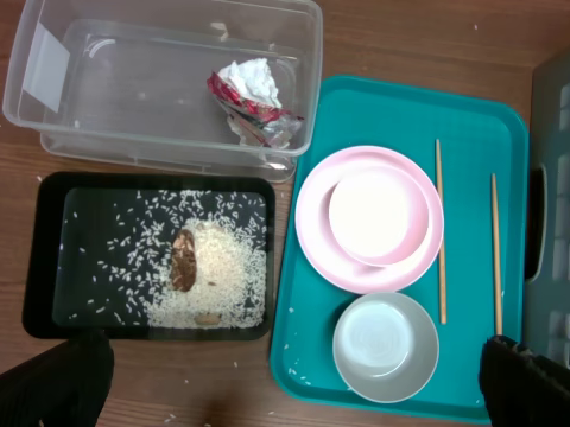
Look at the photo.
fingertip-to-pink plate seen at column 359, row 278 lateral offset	Right 0.07 m
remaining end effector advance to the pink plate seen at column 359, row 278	0.32 m
